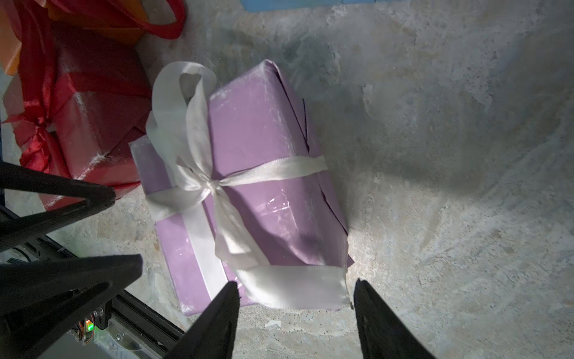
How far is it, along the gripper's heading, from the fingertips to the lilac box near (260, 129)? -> 56mm.
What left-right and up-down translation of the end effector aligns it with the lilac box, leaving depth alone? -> Left by 20mm, up by 58mm.
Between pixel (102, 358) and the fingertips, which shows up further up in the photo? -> The fingertips.
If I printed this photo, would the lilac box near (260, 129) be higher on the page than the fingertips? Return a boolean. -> True.
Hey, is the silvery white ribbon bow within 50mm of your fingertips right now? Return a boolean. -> True
